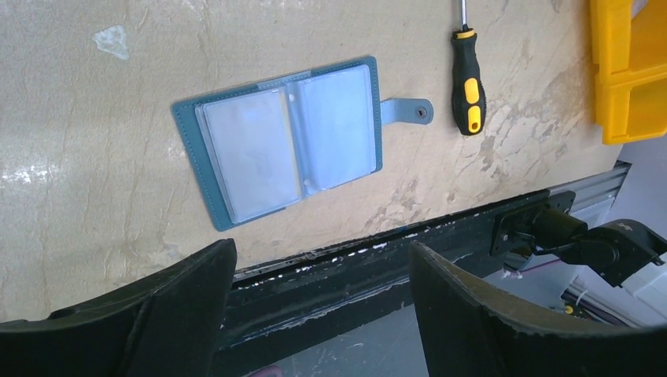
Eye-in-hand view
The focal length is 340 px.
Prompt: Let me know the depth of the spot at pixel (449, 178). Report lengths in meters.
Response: 0.393

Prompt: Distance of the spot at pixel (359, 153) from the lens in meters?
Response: 0.297

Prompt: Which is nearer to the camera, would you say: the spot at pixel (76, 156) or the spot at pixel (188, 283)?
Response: spot at pixel (188, 283)

